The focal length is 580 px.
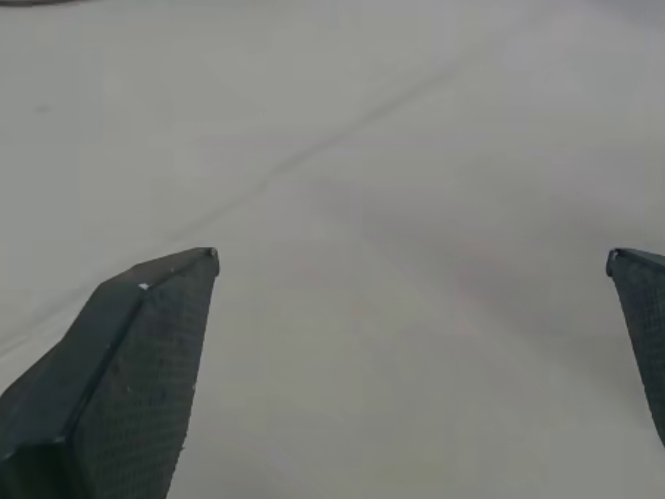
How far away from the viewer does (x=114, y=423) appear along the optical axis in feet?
0.215

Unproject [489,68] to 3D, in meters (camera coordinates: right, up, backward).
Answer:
(0.103, 0.119, -0.369)

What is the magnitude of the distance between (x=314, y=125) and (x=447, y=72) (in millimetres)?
110

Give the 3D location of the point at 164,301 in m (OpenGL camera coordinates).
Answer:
(-0.023, -0.007, -0.080)

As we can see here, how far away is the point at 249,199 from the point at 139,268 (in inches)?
6.64

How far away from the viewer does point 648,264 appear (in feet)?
0.295

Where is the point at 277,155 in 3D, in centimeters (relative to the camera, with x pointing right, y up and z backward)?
(-2.6, 4.6, -28.0)

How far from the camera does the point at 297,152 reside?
0.930 ft

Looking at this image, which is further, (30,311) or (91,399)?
(30,311)

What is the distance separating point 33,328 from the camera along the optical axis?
0.198m

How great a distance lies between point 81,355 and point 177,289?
0.069 ft

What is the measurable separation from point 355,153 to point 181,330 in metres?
0.211

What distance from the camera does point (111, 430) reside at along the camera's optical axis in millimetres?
65

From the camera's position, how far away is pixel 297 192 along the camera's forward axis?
0.262 metres

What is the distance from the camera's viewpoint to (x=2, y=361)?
0.190m

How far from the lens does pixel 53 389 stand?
6.3 cm

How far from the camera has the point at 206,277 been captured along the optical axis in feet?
0.336

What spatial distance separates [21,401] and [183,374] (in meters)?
0.026

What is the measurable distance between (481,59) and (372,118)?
0.377 feet
